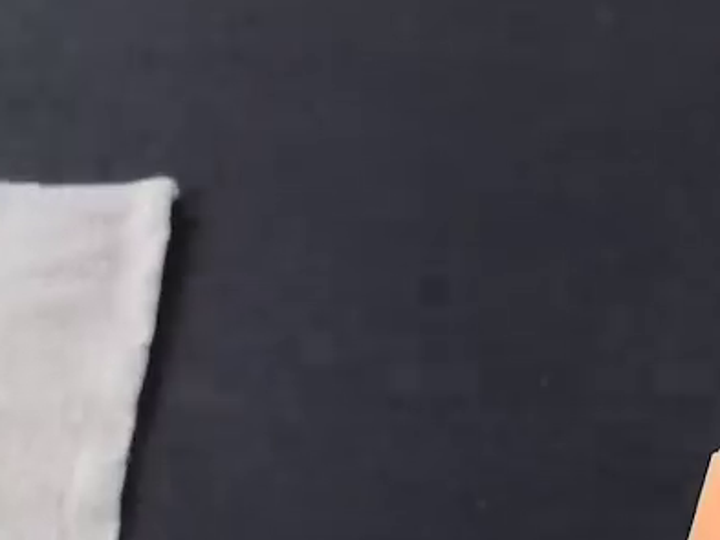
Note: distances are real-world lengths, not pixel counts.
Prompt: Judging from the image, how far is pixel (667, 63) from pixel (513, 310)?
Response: 197 millimeters

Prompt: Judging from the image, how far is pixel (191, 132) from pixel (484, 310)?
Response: 155 millimeters

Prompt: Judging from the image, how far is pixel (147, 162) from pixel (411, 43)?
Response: 147 millimeters

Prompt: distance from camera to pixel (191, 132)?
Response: 438 millimeters

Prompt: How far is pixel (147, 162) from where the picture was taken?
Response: 424 millimeters

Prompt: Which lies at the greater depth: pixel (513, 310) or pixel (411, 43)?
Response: pixel (411, 43)

